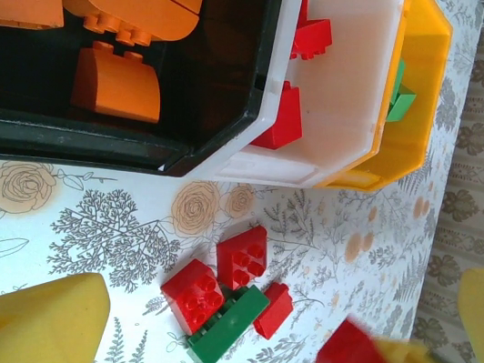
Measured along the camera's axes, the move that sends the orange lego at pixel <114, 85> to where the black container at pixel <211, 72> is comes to 4.1 centimetres to the right, 1.0 centimetres up and 1.8 centimetres forward.
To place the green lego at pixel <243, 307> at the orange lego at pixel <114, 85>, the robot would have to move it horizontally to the left in the image.
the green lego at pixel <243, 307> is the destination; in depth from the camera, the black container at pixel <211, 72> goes farther
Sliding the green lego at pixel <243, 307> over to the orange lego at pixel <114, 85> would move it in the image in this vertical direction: up.
